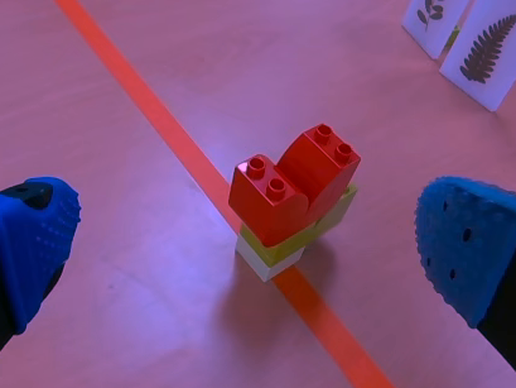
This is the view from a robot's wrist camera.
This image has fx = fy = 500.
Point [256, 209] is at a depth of 265mm.
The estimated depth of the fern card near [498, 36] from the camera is 427mm.
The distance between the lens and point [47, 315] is 287mm.
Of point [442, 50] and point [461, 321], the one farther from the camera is point [442, 50].
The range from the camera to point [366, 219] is 361mm.
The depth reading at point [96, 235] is 321mm.
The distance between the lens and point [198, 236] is 334mm.
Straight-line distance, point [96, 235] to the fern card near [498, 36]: 361mm.
